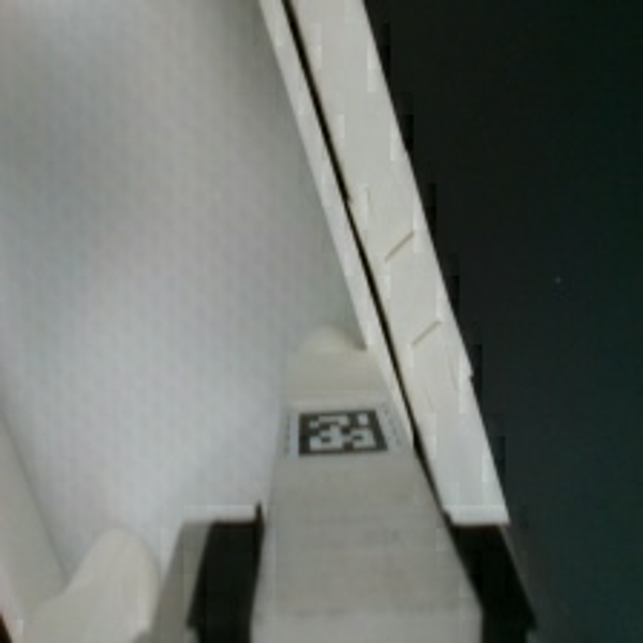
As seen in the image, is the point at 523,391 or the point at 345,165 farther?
the point at 523,391

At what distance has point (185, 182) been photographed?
17.8 centimetres

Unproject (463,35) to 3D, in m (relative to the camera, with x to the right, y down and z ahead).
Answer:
(0.053, -0.061, 0.176)

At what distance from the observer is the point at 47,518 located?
19.0 cm

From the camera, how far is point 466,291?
18.6 centimetres

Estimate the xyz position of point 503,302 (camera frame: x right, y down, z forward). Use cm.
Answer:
(7.3, -0.3, 18.7)

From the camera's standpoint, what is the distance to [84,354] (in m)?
0.184

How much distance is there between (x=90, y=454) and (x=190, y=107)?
9.1cm

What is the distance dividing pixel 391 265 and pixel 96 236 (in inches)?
4.56

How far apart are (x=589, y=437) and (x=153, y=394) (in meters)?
0.183

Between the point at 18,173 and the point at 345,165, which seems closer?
the point at 345,165

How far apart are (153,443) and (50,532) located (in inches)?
1.94

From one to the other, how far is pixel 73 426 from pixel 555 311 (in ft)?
0.656

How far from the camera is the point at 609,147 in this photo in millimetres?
182

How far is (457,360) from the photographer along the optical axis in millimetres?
160

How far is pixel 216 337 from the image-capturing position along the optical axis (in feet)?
0.604

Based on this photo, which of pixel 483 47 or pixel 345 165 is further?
pixel 483 47

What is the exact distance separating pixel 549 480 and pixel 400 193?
103mm

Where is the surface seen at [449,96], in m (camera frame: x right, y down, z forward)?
(0.048, -0.049, 0.179)

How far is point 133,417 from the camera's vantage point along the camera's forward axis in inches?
7.35

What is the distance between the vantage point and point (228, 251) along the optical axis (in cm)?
18.1
